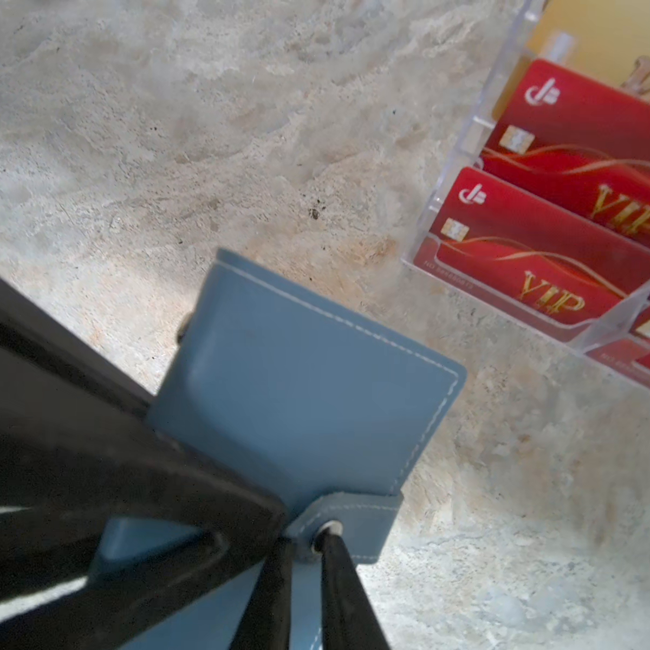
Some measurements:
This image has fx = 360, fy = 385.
To make 'the red credit cards seen at <537, 264> is ___ the camera than the snap tab strap seen at <353, 523>' true, which would you put in the blank, farther from or closer to?
Answer: Farther from.
If you subtract the horizontal image position of the red credit cards seen at <537, 264> from that of the snap tab strap seen at <353, 523>, measured from the left edge, is the result positive?
Answer: No.
Suppose the red credit cards seen at <537, 264> and the snap tab strap seen at <353, 523> swapped spots. In the image, which side of the red credit cards seen at <537, 264> would the snap tab strap seen at <353, 523> then be on: left or right?
Answer: Right.
With a dark bar growing down from the image's top, would the red credit cards seen at <537, 264> stay uncovered longer than the snap tab strap seen at <353, 523>?
Answer: No.
